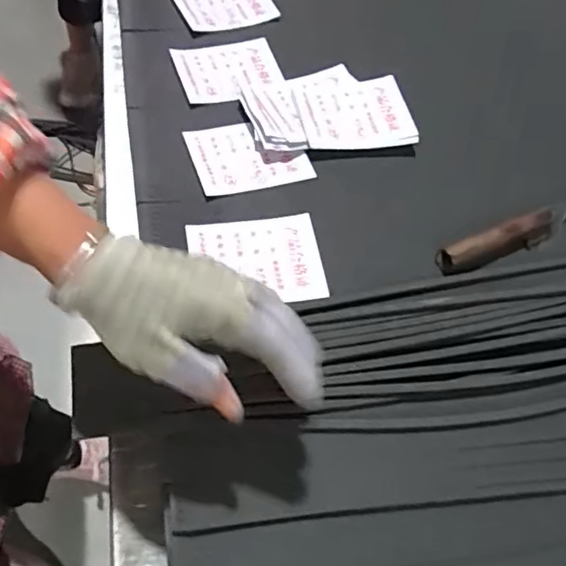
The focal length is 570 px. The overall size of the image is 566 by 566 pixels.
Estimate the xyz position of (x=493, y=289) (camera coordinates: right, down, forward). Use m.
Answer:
(0.163, 0.002, 0.479)

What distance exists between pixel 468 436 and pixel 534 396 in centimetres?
6.3

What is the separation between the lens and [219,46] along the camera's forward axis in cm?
54.1

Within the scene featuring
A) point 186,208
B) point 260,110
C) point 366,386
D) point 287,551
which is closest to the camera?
point 287,551

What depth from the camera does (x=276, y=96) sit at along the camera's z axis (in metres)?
0.524

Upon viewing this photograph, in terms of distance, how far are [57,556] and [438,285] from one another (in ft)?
3.208

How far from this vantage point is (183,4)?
1.858 ft

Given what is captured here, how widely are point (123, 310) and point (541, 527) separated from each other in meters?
0.310

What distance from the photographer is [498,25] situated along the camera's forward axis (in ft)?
3.356

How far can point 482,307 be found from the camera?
46.8 cm

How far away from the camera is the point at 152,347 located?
0.296 m

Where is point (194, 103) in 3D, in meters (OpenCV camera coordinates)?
(-0.083, -0.169, 0.512)

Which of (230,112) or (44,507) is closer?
(230,112)

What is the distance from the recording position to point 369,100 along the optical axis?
1.773 ft

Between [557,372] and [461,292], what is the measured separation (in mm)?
86

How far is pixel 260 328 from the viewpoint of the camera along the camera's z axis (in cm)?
31.2

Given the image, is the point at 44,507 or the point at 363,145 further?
the point at 44,507

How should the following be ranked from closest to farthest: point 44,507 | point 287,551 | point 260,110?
point 287,551
point 260,110
point 44,507

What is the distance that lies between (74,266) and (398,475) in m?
0.253

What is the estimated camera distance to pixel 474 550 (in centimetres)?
39.8

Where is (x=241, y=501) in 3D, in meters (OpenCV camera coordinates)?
(-0.029, 0.137, 0.377)

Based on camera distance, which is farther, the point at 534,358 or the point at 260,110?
the point at 260,110

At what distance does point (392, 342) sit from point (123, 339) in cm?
21.5
